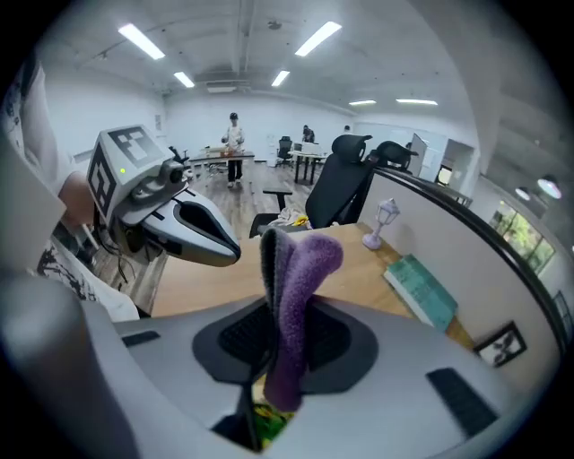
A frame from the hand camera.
(1) Camera distance of the point at column 276, row 160 (meters)? Answer in a sentence.
Solution: The distance from the camera to the point at column 276, row 160 is 4.938 meters.
(2) distance camera the point at column 337, row 281
Give it in meters. Answer in a sentence.
Solution: The estimated depth of the point at column 337, row 281 from the camera is 0.338 meters.
(3) Tell me the distance from the viewpoint to the point at column 192, row 237. Give it in meters. Answer in a sentence.
Solution: The distance from the camera to the point at column 192, row 237 comes out to 0.118 meters.
(4) In terms of depth, which comes first from the camera: the point at column 294, row 285 or the point at column 302, row 124? Answer in a sentence.
Solution: Looking at the point at column 294, row 285 and the point at column 302, row 124, the camera sits closer to the point at column 294, row 285.
(5) What's the z-distance of the point at column 287, row 315 from the camera (meters)? Answer in a sentence.
Solution: The point at column 287, row 315 appears at a camera distance of 0.075 meters.
(6) What's the z-distance of the point at column 329, row 257 from the camera (meters)? Answer in a sentence.
Solution: The point at column 329, row 257 has a depth from the camera of 0.093 meters.
(7) I'd like to know the distance between the point at column 329, row 257 and the point at column 294, row 285. Give it in meters. Answer in a sentence.
Solution: The point at column 329, row 257 and the point at column 294, row 285 sit about 0.032 meters from each other.
(8) How far from the point at column 287, row 315 is the point at column 276, row 160 (meters)? Answer in a sentence.
Solution: From the point at column 276, row 160 to the point at column 287, row 315 it is 5.539 meters.
